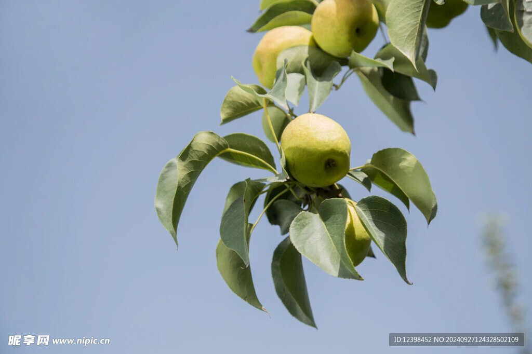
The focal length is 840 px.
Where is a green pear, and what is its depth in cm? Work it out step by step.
Pixel: (316, 150)
Opposite edges: (297, 116), (334, 182)
Span in the image = sqrt((334 - 297)^2 + (182 - 116)^2) = 76 px
Actual span: about 6.6 cm
Depth = focal length * actual span / span in the image = 840 * 6.6 / 76 = 72.9 cm
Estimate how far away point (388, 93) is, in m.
0.889
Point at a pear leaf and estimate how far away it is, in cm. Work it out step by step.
Pixel: (184, 177)
Opposite edges: (160, 220), (210, 131)
Span in the image = sqrt((210 - 160)^2 + (220 - 131)^2) = 102 px
Actual span: about 8.6 cm
Depth = focal length * actual span / span in the image = 840 * 8.6 / 102 = 70.8 cm
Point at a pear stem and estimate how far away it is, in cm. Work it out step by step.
Pixel: (270, 124)
Opposite edges: (263, 99), (280, 153)
Span in the image = sqrt((280 - 263)^2 + (153 - 99)^2) = 57 px
Actual span: about 5.4 cm
Depth = focal length * actual span / span in the image = 840 * 5.4 / 57 = 79.6 cm
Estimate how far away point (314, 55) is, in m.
0.843
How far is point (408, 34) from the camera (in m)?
0.712
